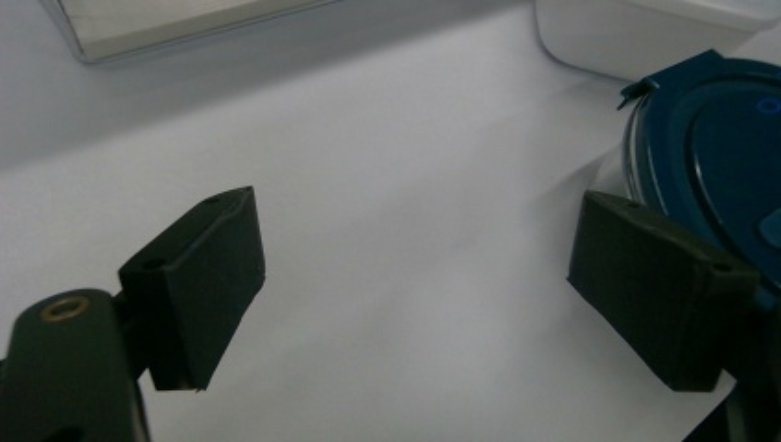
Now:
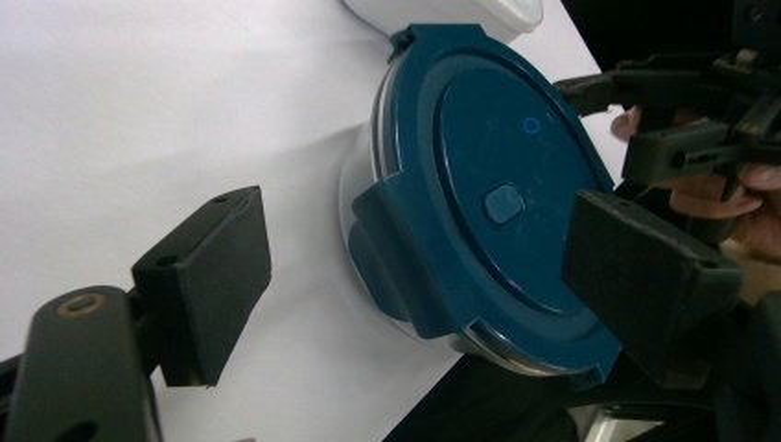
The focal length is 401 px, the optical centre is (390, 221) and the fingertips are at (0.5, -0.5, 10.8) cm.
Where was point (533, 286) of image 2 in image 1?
out of view
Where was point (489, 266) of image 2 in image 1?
[769, 286]
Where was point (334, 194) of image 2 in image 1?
[576, 228]
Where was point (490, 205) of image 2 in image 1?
[767, 231]
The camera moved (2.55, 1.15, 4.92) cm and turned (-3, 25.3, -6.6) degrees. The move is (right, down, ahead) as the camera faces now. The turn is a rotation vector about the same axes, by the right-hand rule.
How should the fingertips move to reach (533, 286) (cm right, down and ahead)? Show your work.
Same point in image 1: out of view, so can't triangulate
Depth by eye ≈ 14.0 cm
Right of the camera = (x - centre x) * depth / focal length = (533 - 390) * 14.0 / 401 = 5.0 cm
Down from the camera = (y - centre y) * depth / focal length = (286 - 221) * 14.0 / 401 = 2.3 cm
Offset = (right, down, depth) - fingertips = (5.0, 2.3, 14.0) - (0.5, -0.5, 10.8) = (4.5, 2.8, 3.2) cm
Would closing now pinch that exact spot? no
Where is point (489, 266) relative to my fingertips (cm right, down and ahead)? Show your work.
Same point in image 1: (769, 286)
Lens distortion: small, but the shift is too small to rely on once the turn is undone
Depth by eye ≈ 13.3 cm
Right of the camera = (x - centre x) * depth / focal length = (489 - 390) * 13.3 / 401 = 3.3 cm
Down from the camera = (y - centre y) * depth / focal length = (266 - 221) * 13.3 / 401 = 1.5 cm
Offset = (right, down, depth) - fingertips = (3.3, 1.5, 13.3) - (0.5, -0.5, 10.8) = (2.8, 2.0, 2.5) cm
Would closing now pinch that exact spot? no
